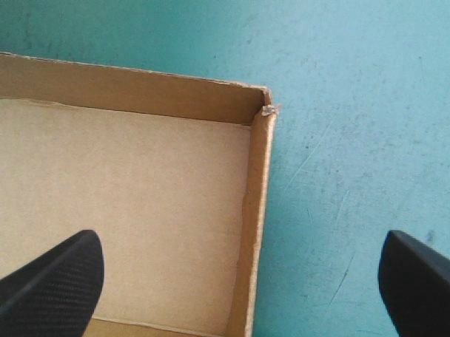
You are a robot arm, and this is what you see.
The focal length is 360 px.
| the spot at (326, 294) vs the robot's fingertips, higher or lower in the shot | lower |
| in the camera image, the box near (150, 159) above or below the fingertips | above |
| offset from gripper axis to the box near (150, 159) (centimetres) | 8 to the left; 4 down |
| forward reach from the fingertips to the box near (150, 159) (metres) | 0.19 |
